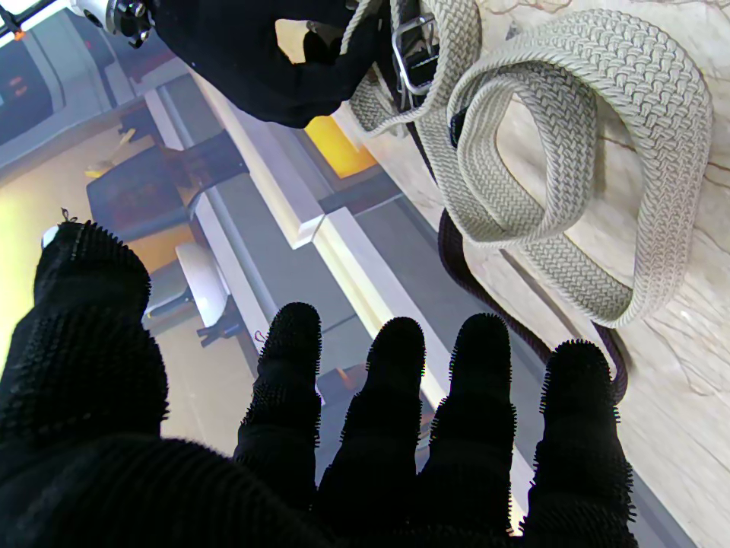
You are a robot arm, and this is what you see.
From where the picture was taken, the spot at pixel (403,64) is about 29.4 cm away.
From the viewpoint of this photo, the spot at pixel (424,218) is 59.7 cm away.
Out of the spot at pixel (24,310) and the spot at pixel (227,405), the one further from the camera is the spot at pixel (24,310).
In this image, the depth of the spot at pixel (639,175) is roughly 20.8 cm.
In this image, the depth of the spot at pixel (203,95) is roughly 77.7 cm.
